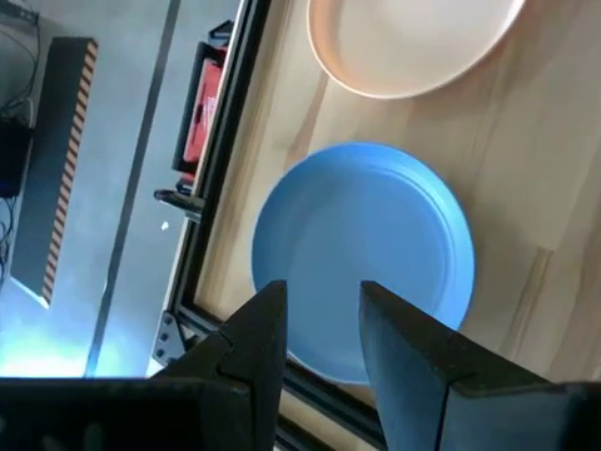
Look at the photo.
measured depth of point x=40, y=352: 90 inches
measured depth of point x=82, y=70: 86 inches
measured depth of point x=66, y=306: 85 inches
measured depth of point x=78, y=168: 85 inches
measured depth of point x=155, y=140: 72 inches
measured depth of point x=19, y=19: 98 inches
